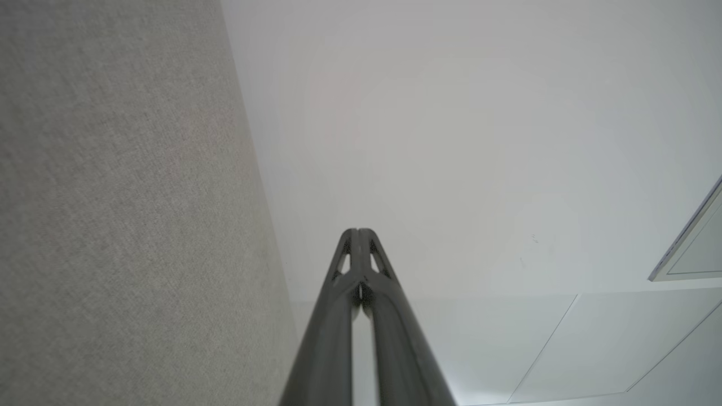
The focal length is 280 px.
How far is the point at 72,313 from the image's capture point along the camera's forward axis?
0.135 meters

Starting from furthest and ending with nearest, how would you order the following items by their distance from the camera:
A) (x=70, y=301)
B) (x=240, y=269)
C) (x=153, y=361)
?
1. (x=240, y=269)
2. (x=153, y=361)
3. (x=70, y=301)

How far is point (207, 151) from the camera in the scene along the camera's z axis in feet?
0.858

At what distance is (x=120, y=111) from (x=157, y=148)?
0.116 ft

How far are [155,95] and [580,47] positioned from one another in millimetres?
569

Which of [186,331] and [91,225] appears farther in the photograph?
[186,331]

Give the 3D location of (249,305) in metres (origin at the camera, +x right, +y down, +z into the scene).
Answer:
(-0.137, 0.143, 0.346)

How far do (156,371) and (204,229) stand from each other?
0.369 feet

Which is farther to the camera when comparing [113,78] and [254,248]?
[254,248]

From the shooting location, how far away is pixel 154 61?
0.198 m

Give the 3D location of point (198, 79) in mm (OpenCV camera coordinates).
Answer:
(-147, -102, 254)

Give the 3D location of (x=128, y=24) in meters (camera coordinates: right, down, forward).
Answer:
(-0.149, -0.108, 0.174)

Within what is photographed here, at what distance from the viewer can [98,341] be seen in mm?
148

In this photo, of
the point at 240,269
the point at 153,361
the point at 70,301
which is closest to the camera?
the point at 70,301

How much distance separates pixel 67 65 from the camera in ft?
0.444

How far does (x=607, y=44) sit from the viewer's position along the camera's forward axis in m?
0.423

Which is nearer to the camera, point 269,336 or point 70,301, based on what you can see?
point 70,301

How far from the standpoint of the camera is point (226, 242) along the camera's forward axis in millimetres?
290

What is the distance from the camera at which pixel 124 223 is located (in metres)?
0.168

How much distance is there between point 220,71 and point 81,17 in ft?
0.526

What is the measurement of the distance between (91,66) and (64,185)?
0.223ft

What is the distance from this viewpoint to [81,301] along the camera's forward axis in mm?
140

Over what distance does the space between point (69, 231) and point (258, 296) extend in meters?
0.270
